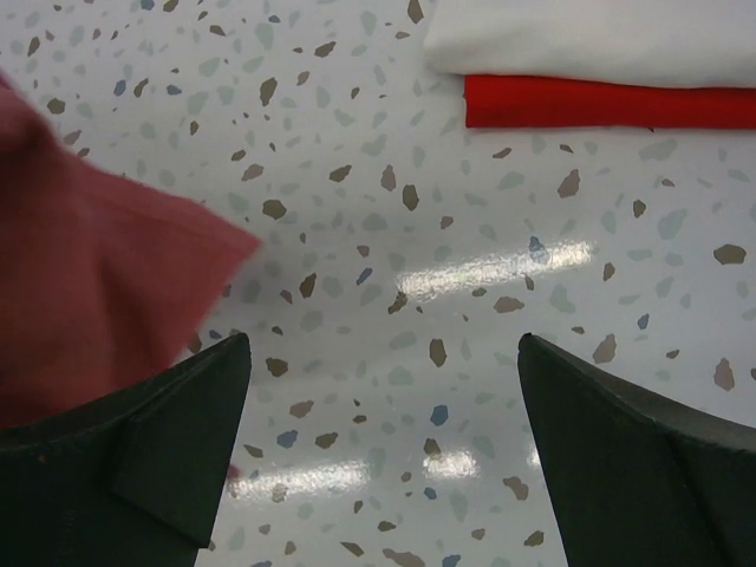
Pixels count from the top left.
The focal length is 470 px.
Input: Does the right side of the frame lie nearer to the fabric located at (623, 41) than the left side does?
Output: Yes.
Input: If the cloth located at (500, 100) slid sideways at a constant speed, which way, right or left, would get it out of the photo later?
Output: Left.
